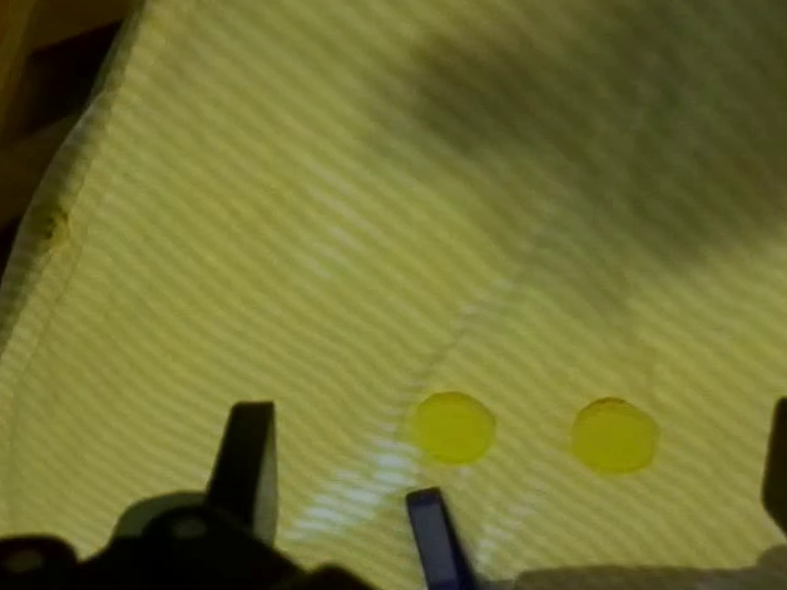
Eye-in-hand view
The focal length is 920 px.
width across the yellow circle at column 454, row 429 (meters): 0.035
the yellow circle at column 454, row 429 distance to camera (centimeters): 36.7
